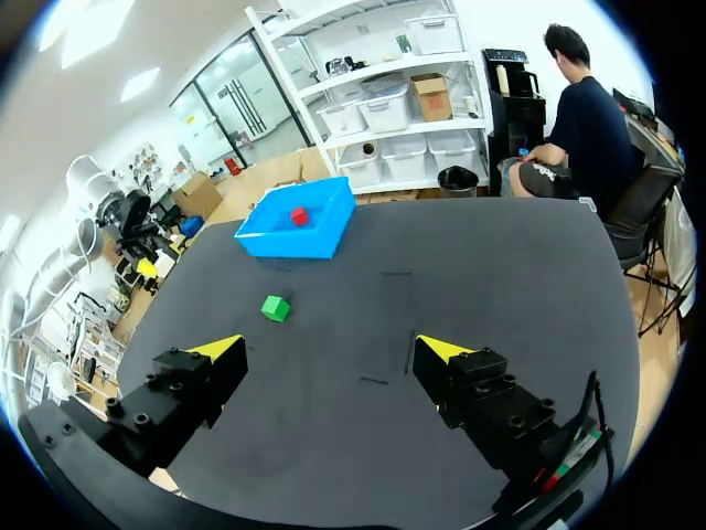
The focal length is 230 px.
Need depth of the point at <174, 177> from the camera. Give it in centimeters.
Estimated at 335.2cm.
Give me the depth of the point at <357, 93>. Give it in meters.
It's about 1.381m away.
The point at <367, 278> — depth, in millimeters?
About 358mm from the camera.
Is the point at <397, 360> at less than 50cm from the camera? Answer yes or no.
Yes.
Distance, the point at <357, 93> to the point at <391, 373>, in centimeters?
That's roughly 174.8cm.
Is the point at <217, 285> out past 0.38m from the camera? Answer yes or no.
Yes.
